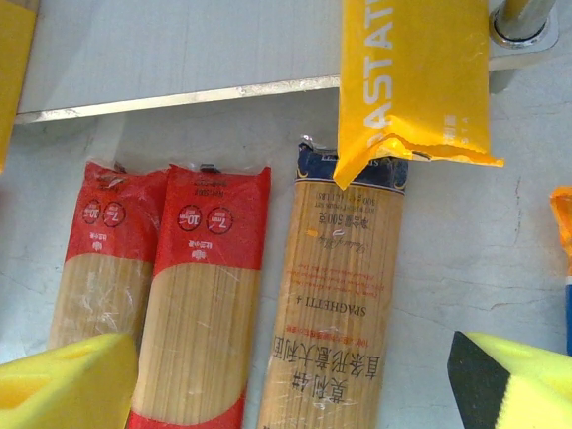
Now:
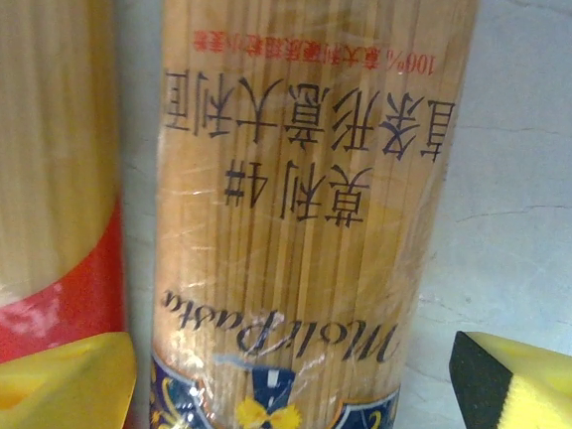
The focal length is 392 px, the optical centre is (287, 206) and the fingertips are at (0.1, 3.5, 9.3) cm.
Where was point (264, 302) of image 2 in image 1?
out of view
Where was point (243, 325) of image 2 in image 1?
out of view
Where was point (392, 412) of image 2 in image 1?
out of view
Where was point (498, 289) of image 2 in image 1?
out of view
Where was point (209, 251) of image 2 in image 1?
[283, 408]
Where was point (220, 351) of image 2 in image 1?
out of view
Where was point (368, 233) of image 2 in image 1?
[346, 407]
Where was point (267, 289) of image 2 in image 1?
[305, 428]
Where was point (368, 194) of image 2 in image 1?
[346, 390]
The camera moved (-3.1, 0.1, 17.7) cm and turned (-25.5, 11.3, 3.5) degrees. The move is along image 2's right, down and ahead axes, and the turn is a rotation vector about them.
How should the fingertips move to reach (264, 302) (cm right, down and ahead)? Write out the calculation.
Same point in image 1: out of view, so can't triangulate
Estimated depth ≈ 10.0 cm
Right of the camera = (x − centre x) × depth / focal length = (264 − 287) × 10.0 / 392 = -0.6 cm
Down from the camera = (y − centre y) × depth / focal length = (302 − 206) × 10.0 / 392 = 2.4 cm
Offset = (right, down, depth) − fingertips = (-0.6, 2.4, 10.0) − (0.1, 3.5, 9.3) = (-0.7, -1.1, 0.7) cm
Would the fingertips close on that exact spot? maybe
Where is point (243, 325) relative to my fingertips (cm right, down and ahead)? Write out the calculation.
Same point in image 1: out of view, so can't triangulate
Estimated depth ≈ 10.2 cm
Right of the camera = (x − centre x) × depth / focal length = (243 − 287) × 10.2 / 392 = -1.1 cm
Down from the camera = (y − centre y) × depth / focal length = (325 − 206) × 10.2 / 392 = 3.1 cm
Offset = (right, down, depth) − fingertips = (-1.1, 3.1, 10.2) − (0.1, 3.5, 9.3) = (-1.2, -0.4, 0.9) cm
Would the fingertips close on that exact spot? maybe
